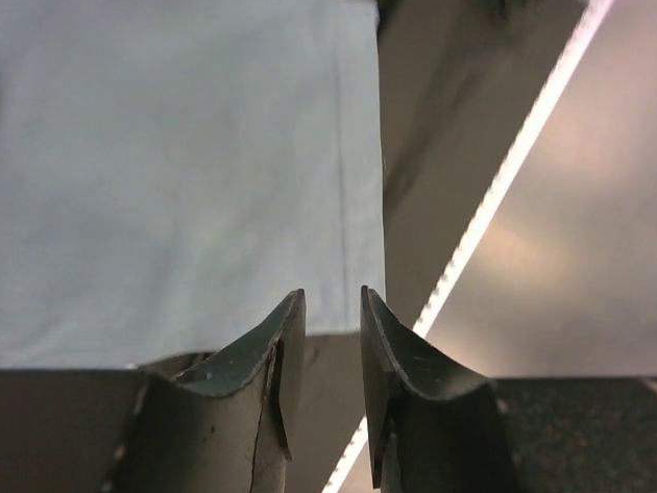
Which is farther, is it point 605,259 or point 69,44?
point 605,259

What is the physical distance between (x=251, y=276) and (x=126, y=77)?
0.370 feet

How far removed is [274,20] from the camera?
200 millimetres

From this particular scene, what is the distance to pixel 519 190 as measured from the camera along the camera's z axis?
271 mm

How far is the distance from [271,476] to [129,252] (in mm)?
161

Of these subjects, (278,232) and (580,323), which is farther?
(580,323)

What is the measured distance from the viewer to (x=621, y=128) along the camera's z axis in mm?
286

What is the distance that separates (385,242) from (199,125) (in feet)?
0.398

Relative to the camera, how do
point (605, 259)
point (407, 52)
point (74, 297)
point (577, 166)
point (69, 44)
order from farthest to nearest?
point (605, 259), point (577, 166), point (407, 52), point (74, 297), point (69, 44)

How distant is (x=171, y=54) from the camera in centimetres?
19.0

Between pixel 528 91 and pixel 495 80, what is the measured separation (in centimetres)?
2.6

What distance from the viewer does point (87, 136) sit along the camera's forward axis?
187 mm

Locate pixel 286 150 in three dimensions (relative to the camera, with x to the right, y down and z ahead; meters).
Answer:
(-0.022, -0.050, 0.215)

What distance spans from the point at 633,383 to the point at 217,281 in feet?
0.674

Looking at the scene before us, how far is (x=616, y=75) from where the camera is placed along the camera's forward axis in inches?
10.74

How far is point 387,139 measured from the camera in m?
0.231

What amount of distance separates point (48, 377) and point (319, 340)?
0.719ft

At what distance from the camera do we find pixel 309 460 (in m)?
0.266

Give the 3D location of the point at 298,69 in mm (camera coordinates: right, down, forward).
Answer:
(-15, -90, 208)

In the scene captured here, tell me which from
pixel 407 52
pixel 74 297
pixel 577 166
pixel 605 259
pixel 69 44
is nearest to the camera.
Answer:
pixel 69 44

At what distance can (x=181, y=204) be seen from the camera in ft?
0.679

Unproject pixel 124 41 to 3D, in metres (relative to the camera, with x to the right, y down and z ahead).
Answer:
(-0.091, -0.092, 0.183)
